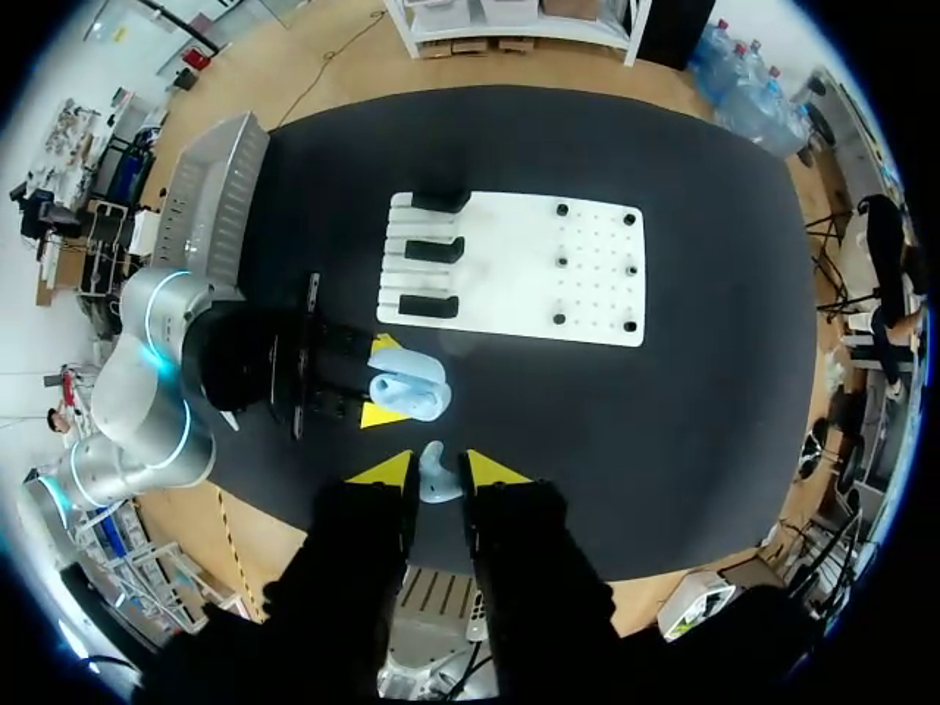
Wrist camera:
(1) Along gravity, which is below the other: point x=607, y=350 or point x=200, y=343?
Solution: It's point x=607, y=350.
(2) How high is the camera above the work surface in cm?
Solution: It's 32.9 cm up.
